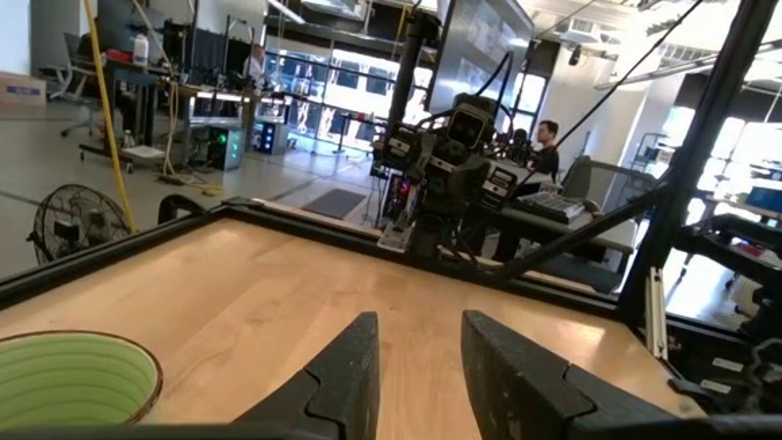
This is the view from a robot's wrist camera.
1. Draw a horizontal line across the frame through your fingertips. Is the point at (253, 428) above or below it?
Below.
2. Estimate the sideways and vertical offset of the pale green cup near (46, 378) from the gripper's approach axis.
17 cm to the left / 8 cm down.
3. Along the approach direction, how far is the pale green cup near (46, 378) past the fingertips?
8 cm.
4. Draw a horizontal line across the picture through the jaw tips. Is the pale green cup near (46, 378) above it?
No.
